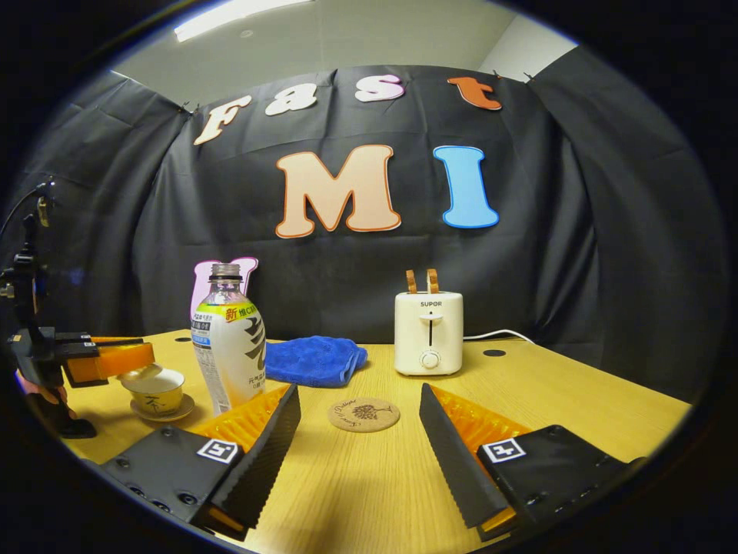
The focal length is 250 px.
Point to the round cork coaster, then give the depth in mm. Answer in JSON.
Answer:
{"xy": [364, 414], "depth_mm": 287}

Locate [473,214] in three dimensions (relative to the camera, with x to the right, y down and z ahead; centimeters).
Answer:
(30.7, -20.9, 65.9)

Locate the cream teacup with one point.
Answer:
[155, 390]

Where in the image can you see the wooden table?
[563,400]

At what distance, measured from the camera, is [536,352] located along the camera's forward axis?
1.645 ft

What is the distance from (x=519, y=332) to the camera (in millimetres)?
648

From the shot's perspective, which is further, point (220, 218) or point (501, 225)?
point (220, 218)

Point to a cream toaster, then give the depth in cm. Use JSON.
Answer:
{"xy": [428, 332], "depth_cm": 42.0}

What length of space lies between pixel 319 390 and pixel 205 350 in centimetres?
26.9

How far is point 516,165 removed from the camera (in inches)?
24.96

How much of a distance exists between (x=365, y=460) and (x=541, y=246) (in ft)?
2.530

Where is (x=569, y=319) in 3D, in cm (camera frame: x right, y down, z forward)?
(66.8, 15.5, 61.5)

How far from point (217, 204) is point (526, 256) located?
1103 millimetres

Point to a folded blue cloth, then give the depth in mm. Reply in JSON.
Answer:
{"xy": [314, 360], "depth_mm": 453}

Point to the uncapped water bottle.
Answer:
(227,342)

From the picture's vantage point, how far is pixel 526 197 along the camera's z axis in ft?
2.062

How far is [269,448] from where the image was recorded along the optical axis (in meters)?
0.072

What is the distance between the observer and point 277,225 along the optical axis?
723 millimetres

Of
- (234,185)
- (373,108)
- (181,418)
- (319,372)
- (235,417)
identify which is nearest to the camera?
(235,417)

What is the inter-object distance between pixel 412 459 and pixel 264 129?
1.137m

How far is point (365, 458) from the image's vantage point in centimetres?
18.8

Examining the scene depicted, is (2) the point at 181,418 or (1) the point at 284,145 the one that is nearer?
(2) the point at 181,418

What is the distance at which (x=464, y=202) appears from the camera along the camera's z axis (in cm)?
66.1
